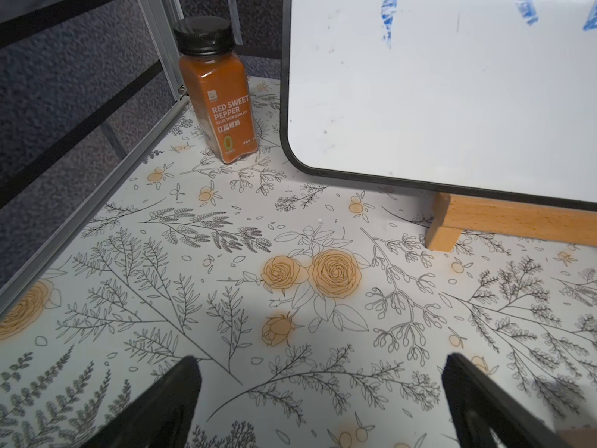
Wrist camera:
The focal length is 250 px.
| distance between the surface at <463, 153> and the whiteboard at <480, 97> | 0.032 meters |
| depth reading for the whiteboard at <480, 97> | 0.144 meters |
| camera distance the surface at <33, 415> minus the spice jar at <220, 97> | -0.068 meters |
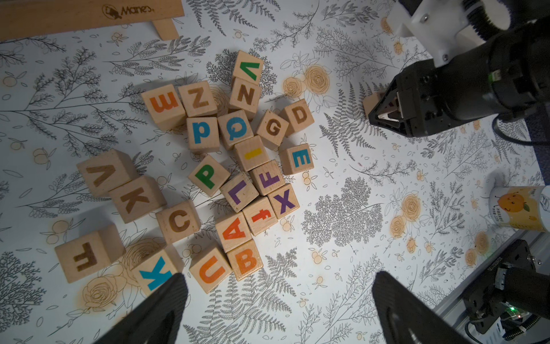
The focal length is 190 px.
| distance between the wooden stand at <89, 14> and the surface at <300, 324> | 0.357 meters |
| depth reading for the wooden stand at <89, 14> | 0.155 meters |
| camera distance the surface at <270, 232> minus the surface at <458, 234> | -0.104 meters |
